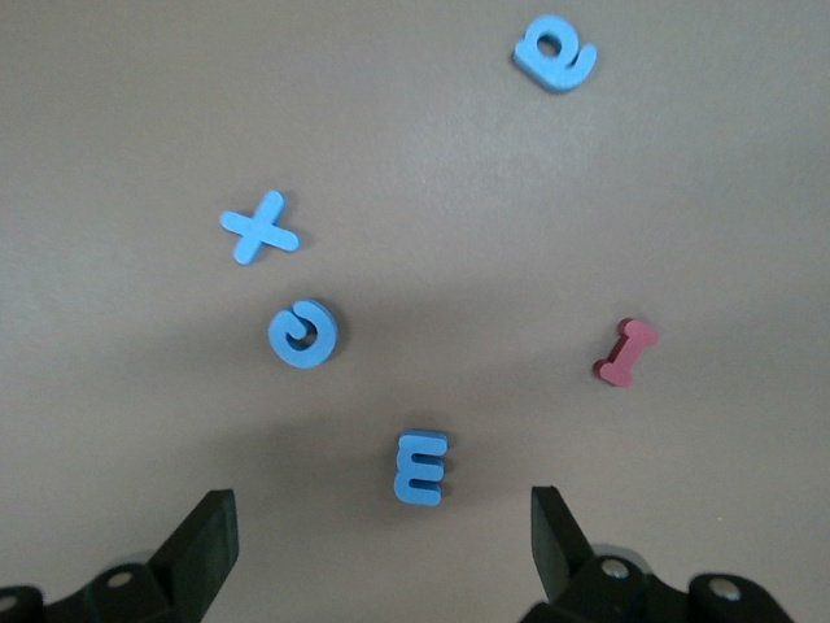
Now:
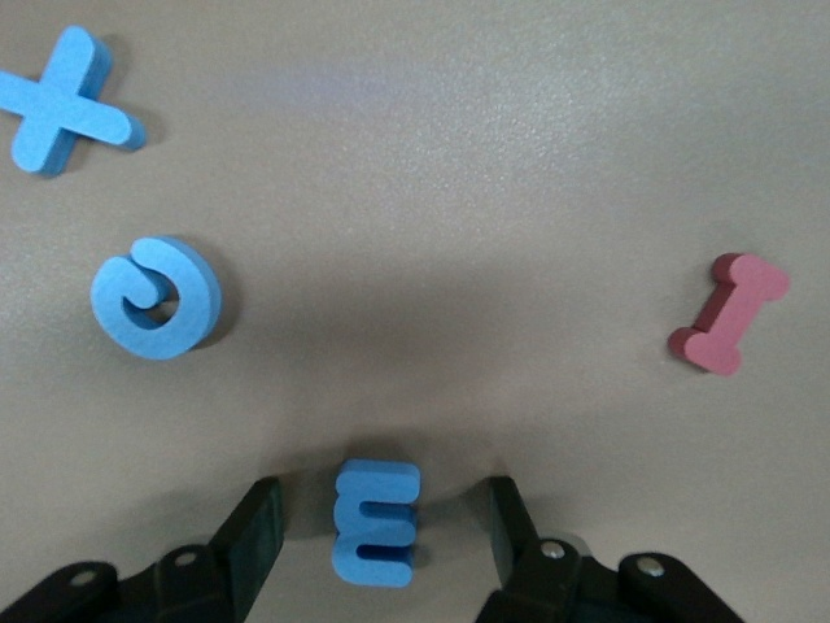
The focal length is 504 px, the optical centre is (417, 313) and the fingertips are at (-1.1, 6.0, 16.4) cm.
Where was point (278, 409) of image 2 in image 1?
[365, 397]
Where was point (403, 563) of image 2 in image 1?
[436, 492]
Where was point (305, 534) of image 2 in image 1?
[377, 471]
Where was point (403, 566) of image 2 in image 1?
[436, 493]
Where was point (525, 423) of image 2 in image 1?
[509, 412]
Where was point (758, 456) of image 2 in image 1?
[647, 436]
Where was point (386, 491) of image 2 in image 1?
[427, 448]
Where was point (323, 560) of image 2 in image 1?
[388, 485]
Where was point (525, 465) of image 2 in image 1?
[508, 437]
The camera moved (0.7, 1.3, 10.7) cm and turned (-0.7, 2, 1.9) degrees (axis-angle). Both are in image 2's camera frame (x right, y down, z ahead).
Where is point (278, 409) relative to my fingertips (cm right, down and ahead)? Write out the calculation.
Match in image 1: (365, 397)
Lens distortion: small
With the camera's turn undone = (365, 397) rotated by (0.7, -2, -1.9) degrees = (350, 393)
Parallax in x = 350 - 278 = 72 px
Pixels from centre = 350 - 417 = -67 px
Depth = (focal length * move right - pixels from centre * move ahead) / parallax = (504 * 0.7 - (-67) * 10.7) / 72 = (352.8 - (-716.9)) / 72 = 1069.7 / 72 = 14.9 cm
Right of the camera = (x - centre x) * depth / focal length = (278 - 417) * 14.9 / 504 = -4.1 cm
Down from the camera = (y - centre y) * depth / focal length = (409 - 313) * 14.9 / 504 = 2.8 cm
Offset = (right, down, depth) - fingertips = (-4.1, 2.8, 14.9) - (-1.1, 6.0, 16.4) = (-3.0, -3.2, -1.5) cm
Would closing now pinch that exact spot? no
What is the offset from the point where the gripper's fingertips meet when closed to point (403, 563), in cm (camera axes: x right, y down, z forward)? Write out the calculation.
Match in image 1: (436, 492)
Lens distortion: small
With the camera's turn undone = (436, 492) rotated by (0.7, -2, -1.9) degrees = (424, 485)
Parallax in y = 485 - 563 = -78 px
Pixels from centre = 485 - 313 = 172 px
Depth = (focal length * move down - pixels from centre * move ahead) / parallax = (504 * 1.3 - 172 * 10.7) / (-78) = (655.2 - 1840.4) / (-78) = -1185.2 / (-78) = 15.2 cm
Right of the camera = (x - centre x) * depth / focal length = (403 - 417) * 15.2 / 504 = -0.4 cm
Down from the camera = (y - centre y) * depth / focal length = (563 - 313) * 15.2 / 504 = 7.5 cm
Offset = (right, down, depth) - fingertips = (-0.4, 7.5, 15.2) - (-1.1, 6.0, 16.4) = (0.7, 1.5, -1.2) cm
Would closing now pinch that exact spot? maybe
